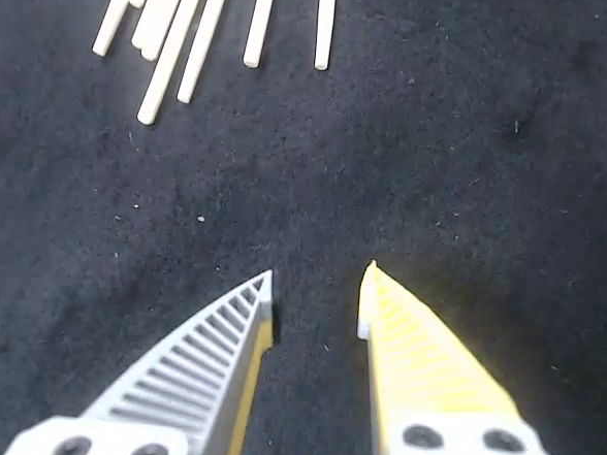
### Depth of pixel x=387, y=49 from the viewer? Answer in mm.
172 millimeters

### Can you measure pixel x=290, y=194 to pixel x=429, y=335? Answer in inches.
3.1 inches

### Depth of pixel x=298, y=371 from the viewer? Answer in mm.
158 millimeters

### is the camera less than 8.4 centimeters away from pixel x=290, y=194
no

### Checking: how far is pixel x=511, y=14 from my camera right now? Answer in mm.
170 millimeters

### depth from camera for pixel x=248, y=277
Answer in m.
0.164 meters

